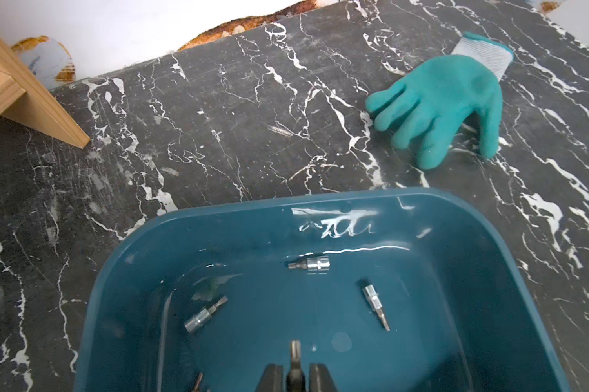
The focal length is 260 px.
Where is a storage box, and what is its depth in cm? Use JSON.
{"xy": [499, 305], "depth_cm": 16.7}
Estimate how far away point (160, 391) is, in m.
0.175
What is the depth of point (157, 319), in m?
0.189
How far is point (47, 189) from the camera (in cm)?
23.5
